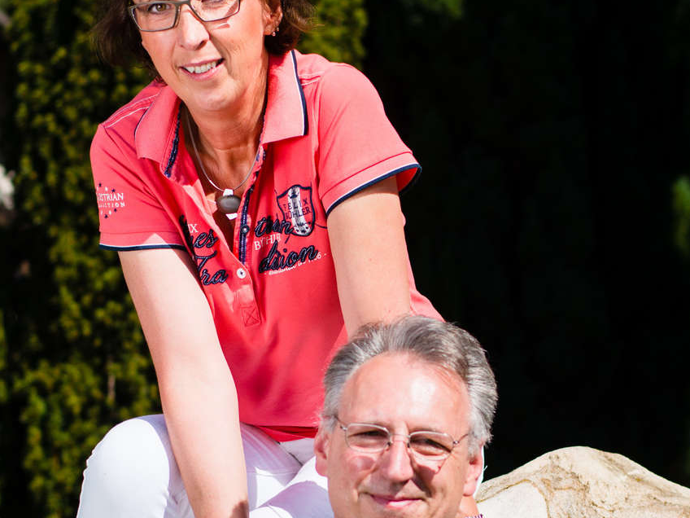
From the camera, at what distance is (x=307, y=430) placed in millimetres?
2562

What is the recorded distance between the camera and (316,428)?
2.55 m

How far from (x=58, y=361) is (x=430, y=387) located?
4.22 metres

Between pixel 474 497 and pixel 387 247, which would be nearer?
pixel 387 247

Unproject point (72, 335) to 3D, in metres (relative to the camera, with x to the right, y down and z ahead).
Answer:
(-1.37, 0.39, 5.87)

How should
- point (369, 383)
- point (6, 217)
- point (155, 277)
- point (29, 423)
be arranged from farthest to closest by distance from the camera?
1. point (6, 217)
2. point (29, 423)
3. point (155, 277)
4. point (369, 383)

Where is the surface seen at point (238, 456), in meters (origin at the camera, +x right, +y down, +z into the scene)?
(-0.21, 0.39, 2.30)

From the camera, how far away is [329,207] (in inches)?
93.3

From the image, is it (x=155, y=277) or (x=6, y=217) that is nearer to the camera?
(x=155, y=277)

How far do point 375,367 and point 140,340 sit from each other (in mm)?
3821

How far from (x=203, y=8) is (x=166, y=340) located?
2.23ft

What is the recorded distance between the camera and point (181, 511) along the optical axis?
2.37 meters

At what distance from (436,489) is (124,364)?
3.92 m

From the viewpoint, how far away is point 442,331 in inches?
85.4

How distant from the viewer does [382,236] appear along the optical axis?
2.35 metres

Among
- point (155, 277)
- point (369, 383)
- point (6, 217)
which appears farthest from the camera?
point (6, 217)

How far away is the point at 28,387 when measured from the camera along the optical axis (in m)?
5.94

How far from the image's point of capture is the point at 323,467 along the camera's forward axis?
2197 mm

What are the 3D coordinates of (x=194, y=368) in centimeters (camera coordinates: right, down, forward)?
(-31, 22, 237)

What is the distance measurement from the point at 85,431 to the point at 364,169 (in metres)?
3.83

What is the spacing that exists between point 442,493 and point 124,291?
4004mm

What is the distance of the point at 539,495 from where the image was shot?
3.06 m
